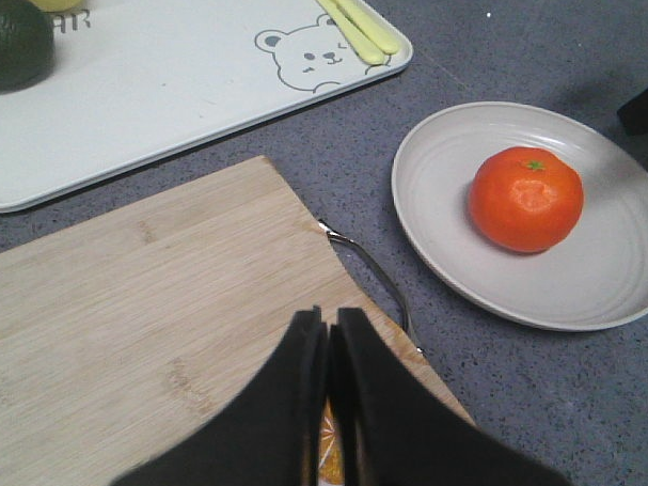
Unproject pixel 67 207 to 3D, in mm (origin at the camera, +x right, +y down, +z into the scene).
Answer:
(-171, -24, 353)

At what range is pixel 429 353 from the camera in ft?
1.036

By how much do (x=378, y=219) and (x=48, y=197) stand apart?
22.2 cm

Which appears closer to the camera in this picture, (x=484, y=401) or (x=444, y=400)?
(x=444, y=400)

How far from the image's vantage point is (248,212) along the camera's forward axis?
34.6 cm

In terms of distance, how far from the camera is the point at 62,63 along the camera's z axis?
43.3cm

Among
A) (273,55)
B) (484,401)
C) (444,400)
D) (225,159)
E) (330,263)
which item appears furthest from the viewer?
(273,55)

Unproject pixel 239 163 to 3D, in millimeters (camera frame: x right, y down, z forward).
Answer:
(-60, -56, 369)

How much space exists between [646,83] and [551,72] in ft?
0.308

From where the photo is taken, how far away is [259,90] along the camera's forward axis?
438mm

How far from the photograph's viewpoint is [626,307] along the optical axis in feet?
1.099

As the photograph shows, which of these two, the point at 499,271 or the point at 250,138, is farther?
the point at 250,138

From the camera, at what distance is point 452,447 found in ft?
0.223

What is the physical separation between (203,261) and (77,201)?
107 mm

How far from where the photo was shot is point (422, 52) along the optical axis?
499 millimetres

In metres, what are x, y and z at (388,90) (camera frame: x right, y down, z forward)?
(0.057, -0.136, 0.460)

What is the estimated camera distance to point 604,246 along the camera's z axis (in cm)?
37.9

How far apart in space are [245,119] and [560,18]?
38.6 cm

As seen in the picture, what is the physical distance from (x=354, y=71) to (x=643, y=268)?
0.913 feet

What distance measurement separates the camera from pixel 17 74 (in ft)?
1.283

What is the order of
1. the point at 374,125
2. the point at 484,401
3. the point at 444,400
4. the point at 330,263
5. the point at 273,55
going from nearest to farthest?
the point at 444,400, the point at 484,401, the point at 330,263, the point at 374,125, the point at 273,55

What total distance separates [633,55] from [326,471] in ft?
1.711

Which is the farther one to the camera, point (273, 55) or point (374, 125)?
point (273, 55)
